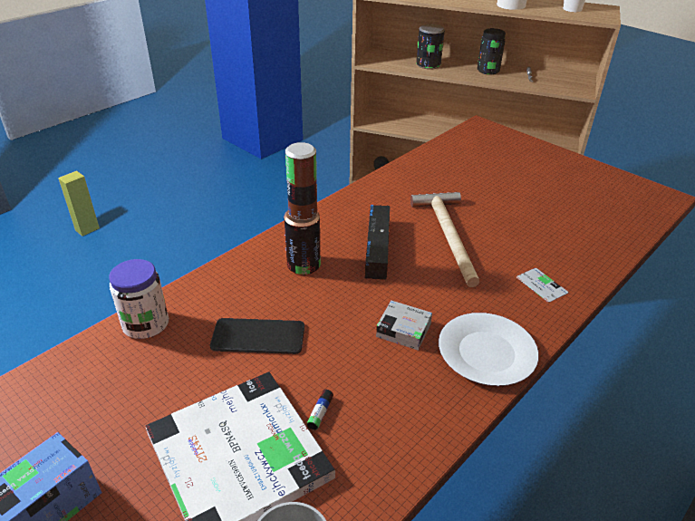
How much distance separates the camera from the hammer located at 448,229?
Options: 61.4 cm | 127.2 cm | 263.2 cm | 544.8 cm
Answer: 127.2 cm
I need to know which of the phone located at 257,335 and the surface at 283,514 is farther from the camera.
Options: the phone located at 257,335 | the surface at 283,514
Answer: the phone located at 257,335
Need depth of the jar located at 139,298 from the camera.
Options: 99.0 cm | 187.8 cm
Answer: 99.0 cm
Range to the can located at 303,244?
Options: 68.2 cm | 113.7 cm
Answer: 113.7 cm
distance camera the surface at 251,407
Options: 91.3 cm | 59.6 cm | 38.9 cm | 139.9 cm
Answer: 91.3 cm
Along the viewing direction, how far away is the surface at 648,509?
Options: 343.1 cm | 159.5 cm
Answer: 159.5 cm
